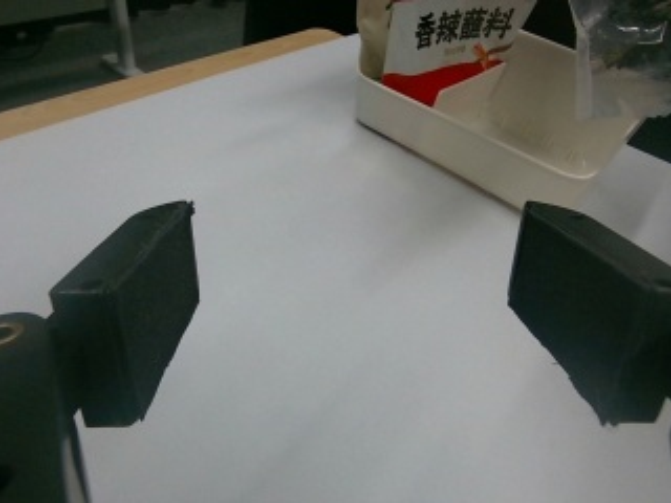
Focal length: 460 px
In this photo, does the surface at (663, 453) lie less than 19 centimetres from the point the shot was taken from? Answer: Nope
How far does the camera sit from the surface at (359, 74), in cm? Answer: 40.5 centimetres or so.
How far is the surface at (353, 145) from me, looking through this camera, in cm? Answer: Around 41.7 centimetres.
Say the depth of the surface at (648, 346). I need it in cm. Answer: Approximately 7.4 centimetres.
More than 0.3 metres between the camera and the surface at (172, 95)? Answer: Yep
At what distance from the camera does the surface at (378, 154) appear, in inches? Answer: About 16.3 inches from the camera.
